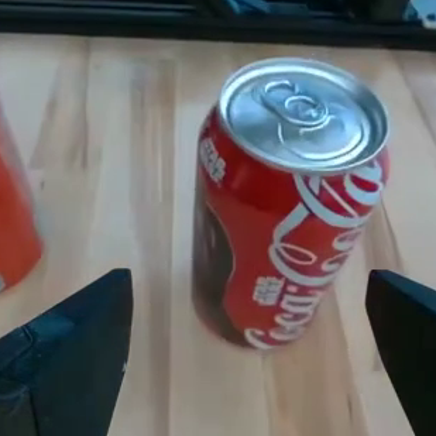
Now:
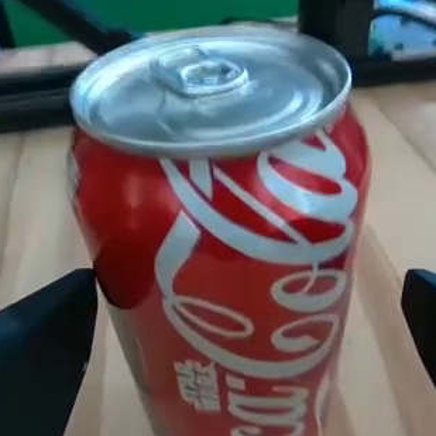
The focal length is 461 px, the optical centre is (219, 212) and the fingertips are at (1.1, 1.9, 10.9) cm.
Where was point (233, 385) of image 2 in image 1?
[290, 290]
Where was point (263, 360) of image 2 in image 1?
[312, 276]
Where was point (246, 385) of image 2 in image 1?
[297, 290]
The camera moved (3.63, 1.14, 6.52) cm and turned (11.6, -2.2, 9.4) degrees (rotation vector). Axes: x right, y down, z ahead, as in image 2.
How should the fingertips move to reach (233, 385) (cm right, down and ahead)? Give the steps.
In image 1: (290, 290)
Lens distortion: small
With the camera's turn undone = (290, 290) rotated by (-11.6, 2.2, -9.4) degrees = (333, 376)
Parallax in x = 333 - 233 = 100 px
Pixels from centre = 333 - 219 = 114 px
Depth = (focal length * move right - pixels from centre * move ahead) / parallax = (461 * 3.63 - 114 * 6.52) / 100 = (1673.43 - 743.28) / 100 = 930.15 / 100 = 9.3 cm
Right of the camera = (x - centre x) * depth / focal length = (233 - 219) * 9.3 / 461 = 0.3 cm
Down from the camera = (y - centre y) * depth / focal length = (385 - 212) * 9.3 / 461 = 3.5 cm
From the fingertips = (right, down, depth) - fingertips = (0.3, 3.5, 9.3) - (1.1, 1.9, 10.9) = (-0.8, 1.6, -1.6) cm
Between the fingers? yes
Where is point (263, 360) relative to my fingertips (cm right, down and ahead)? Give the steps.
In image 1: (312, 276)
Lens distortion: small
With the camera's turn undone = (312, 276) rotated by (-11.6, 2.2, -9.4) degrees = (353, 357)
Parallax in x = 353 - 263 = 90 px
Pixels from centre = 353 - 219 = 134 px
Depth = (focal length * move right - pixels from centre * move ahead) / parallax = (461 * 3.63 - 134 * 6.52) / 90 = (1673.43 - 873.68) / 90 = 799.75 / 90 = 8.9 cm
Right of the camera = (x - centre x) * depth / focal length = (263 - 219) * 8.9 / 461 = 0.8 cm
Down from the camera = (y - centre y) * depth / focal length = (360 - 212) * 8.9 / 461 = 2.9 cm
From the fingertips = (right, down, depth) - fingertips = (0.8, 2.9, 8.9) - (1.1, 1.9, 10.9) = (-0.3, 1.0, -2.0) cm
Between the fingers? yes
